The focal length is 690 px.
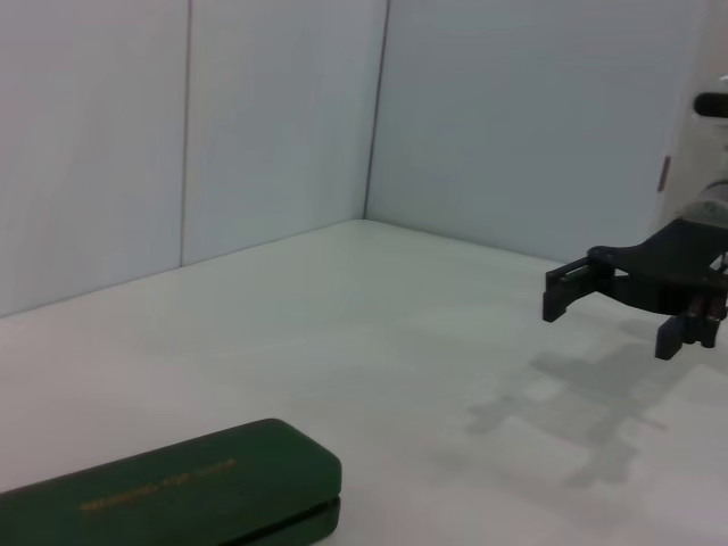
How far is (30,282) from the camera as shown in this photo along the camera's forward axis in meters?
0.550

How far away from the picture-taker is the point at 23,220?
53.0 centimetres

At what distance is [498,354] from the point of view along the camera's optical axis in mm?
586

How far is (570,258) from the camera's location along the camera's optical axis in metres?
0.905

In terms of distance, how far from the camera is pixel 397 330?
24.12 inches

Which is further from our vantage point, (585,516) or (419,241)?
(419,241)

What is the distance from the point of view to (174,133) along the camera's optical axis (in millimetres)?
647

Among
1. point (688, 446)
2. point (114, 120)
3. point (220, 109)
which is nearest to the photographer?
point (688, 446)

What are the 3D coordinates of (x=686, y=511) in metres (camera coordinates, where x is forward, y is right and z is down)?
(0.393, 0.185, 0.132)

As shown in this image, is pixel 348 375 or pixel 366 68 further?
pixel 366 68

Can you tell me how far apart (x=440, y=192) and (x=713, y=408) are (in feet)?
1.690

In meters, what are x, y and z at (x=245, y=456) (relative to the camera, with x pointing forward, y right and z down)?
(0.346, -0.056, 0.090)

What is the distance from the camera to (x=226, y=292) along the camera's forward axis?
655 mm

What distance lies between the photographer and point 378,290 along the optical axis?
2.352 feet

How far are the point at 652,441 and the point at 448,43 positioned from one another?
627 millimetres

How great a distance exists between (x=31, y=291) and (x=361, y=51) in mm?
547

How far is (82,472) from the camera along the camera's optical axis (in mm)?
324

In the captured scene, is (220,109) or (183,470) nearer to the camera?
(183,470)

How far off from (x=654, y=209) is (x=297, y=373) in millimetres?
557

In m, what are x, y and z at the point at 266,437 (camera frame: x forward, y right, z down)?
(0.366, -0.047, 0.085)

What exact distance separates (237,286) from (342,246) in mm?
223

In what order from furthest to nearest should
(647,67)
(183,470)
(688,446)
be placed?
(647,67) → (688,446) → (183,470)

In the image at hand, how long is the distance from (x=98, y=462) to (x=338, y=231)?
593 millimetres
